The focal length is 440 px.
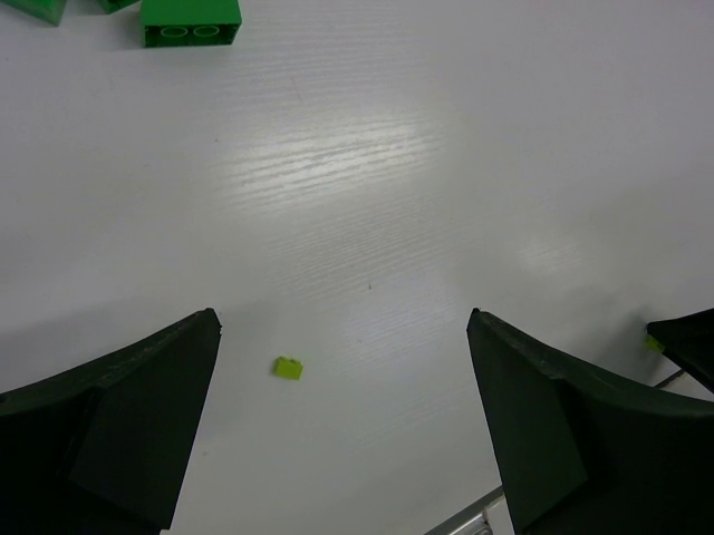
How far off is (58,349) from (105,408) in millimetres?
177

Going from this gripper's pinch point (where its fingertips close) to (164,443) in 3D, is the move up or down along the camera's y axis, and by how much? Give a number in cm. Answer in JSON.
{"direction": "down", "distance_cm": 2.6}

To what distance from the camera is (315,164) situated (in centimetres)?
27.4

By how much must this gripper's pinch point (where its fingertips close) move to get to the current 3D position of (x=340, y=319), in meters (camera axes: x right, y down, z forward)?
(-0.007, 0.016, 0.143)

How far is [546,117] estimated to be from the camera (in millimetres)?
351

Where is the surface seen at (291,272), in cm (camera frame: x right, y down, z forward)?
(-4.4, 0.3, 27.5)

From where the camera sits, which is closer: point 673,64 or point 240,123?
point 240,123

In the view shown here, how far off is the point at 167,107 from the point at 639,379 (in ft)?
1.592

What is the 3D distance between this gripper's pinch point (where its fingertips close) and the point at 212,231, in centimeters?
13.6

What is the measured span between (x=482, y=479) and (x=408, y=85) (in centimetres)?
31.7

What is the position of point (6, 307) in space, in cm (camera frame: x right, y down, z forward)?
(-17.6, 1.9, 21.4)

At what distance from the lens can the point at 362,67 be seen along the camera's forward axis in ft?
0.920

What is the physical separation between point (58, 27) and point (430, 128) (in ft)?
0.718

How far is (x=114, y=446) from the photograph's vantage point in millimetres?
88

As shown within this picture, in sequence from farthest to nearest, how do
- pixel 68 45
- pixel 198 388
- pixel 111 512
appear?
pixel 68 45, pixel 198 388, pixel 111 512

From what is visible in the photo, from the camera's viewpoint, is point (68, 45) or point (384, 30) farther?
point (384, 30)

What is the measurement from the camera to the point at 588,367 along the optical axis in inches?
3.75

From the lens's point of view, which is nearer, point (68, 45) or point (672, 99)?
point (68, 45)

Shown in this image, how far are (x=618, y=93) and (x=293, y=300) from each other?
1.117 feet

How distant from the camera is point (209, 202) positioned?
25.0 cm

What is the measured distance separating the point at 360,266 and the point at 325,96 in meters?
0.111

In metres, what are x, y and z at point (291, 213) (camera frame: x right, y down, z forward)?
(-0.043, -0.034, 0.271)

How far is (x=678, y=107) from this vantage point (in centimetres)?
42.3

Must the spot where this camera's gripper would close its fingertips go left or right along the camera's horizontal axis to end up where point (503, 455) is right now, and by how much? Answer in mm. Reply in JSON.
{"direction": "right", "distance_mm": 45}

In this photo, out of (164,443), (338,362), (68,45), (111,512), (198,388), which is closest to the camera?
(111,512)

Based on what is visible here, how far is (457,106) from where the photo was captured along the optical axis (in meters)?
0.314

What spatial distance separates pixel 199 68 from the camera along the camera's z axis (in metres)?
0.240
